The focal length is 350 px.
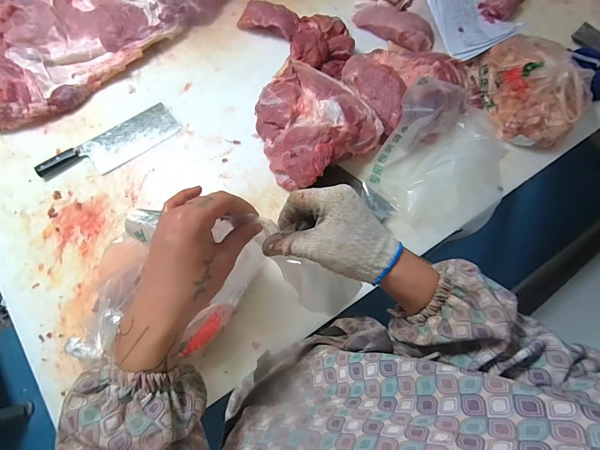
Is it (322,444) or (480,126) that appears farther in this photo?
(480,126)

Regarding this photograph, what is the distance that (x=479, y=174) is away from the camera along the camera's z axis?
867 mm

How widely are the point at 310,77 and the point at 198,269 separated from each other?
681mm

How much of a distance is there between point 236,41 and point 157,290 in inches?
35.94

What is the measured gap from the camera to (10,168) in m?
0.83

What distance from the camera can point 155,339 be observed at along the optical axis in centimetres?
28.3

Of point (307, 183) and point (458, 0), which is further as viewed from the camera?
point (458, 0)

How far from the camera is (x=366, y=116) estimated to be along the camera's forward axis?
82.5 centimetres

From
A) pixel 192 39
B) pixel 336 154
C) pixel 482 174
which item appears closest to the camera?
pixel 336 154

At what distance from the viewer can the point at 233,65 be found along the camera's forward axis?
3.178 feet

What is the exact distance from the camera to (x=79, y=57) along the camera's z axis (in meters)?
0.93

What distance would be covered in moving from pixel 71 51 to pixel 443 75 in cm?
97.6

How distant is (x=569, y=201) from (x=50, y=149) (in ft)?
6.36

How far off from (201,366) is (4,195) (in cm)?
63.5

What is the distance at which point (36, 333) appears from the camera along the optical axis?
71.0cm

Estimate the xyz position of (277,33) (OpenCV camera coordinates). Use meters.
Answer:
(-0.066, -0.556, 1.008)

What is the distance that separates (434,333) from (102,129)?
3.026 ft

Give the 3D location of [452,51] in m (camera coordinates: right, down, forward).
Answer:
(0.433, -0.494, 1.001)

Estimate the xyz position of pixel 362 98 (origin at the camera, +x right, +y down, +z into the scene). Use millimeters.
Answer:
(152, -313, 861)

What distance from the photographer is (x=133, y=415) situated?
0.863 feet

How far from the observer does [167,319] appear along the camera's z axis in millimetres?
289

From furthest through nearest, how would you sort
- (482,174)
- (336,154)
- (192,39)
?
1. (192,39)
2. (482,174)
3. (336,154)
